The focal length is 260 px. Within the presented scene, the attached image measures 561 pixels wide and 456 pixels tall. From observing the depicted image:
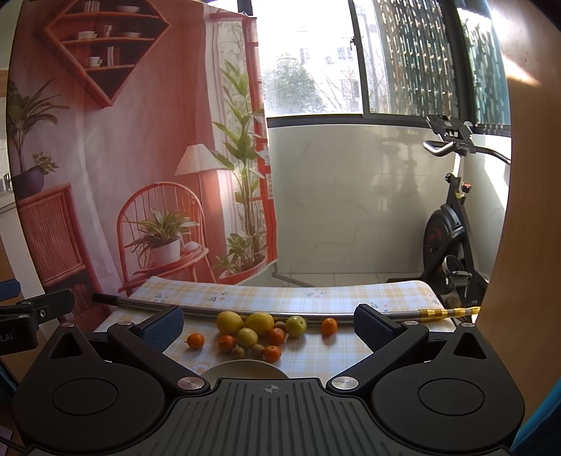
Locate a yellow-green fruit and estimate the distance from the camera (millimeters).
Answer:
(296, 325), 543 millimeters

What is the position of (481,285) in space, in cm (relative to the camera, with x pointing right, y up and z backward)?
(85.9, -16.3, -79.1)

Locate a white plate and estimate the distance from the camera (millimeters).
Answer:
[245, 368], 460 millimeters

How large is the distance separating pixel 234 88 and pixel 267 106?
0.456 meters

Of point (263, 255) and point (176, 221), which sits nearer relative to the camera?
point (176, 221)

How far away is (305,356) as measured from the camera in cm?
50.1

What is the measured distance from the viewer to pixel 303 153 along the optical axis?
1.488 metres

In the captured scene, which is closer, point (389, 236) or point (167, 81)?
point (167, 81)

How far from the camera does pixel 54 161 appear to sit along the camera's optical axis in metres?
0.594

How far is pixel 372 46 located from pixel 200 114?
1260 millimetres

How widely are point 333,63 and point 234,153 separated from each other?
0.926 meters

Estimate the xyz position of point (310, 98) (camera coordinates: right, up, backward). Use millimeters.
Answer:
(257, 925, -1458)

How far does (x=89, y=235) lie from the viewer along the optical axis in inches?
29.43

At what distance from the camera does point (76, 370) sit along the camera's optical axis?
0.051 metres

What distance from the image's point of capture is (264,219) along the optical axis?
4.742 feet

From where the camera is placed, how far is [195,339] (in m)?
0.534

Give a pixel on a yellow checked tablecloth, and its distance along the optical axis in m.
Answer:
(316, 351), 0.508 m

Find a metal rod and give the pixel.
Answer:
(245, 312)

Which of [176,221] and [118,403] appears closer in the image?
[118,403]

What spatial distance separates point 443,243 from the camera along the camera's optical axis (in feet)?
3.599

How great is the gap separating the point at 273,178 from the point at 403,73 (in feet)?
3.903
